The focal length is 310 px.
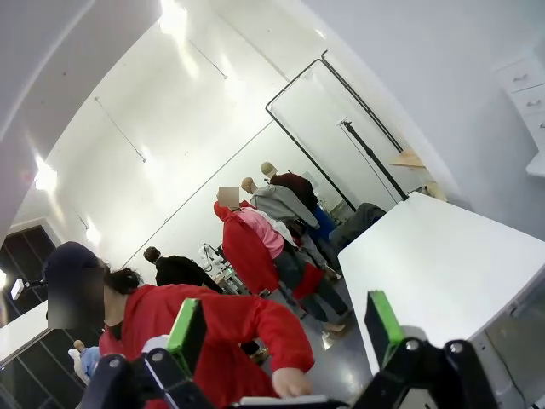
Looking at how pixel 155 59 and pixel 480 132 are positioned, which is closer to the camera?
pixel 480 132

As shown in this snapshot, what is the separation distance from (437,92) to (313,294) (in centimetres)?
188.5

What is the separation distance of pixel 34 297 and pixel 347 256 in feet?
25.69

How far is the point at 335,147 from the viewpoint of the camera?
3.66m

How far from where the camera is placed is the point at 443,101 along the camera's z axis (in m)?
1.18

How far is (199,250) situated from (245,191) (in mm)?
3264

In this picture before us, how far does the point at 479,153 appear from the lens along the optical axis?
3.943 ft

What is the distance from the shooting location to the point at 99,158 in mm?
6042

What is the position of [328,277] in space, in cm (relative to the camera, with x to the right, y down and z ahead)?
(64.2, 76.0, 348.7)

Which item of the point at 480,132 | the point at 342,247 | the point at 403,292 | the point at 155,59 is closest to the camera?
the point at 403,292

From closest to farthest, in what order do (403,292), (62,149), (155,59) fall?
1. (403,292)
2. (155,59)
3. (62,149)

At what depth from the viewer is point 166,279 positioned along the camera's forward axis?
3014 mm

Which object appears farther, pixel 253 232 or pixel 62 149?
pixel 62 149

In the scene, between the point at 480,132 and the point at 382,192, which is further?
the point at 382,192

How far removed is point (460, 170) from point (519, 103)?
0.48 metres

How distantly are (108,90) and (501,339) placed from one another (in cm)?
743.0

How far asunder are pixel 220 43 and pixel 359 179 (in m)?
4.19

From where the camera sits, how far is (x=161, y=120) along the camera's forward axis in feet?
19.34

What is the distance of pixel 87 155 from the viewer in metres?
6.03

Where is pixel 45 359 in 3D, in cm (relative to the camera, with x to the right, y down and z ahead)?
(-586.7, 378.1, 564.7)

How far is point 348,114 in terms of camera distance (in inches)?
140.96

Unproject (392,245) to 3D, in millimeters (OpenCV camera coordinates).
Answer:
(537, 152, 1309)

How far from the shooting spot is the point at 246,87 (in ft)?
19.01
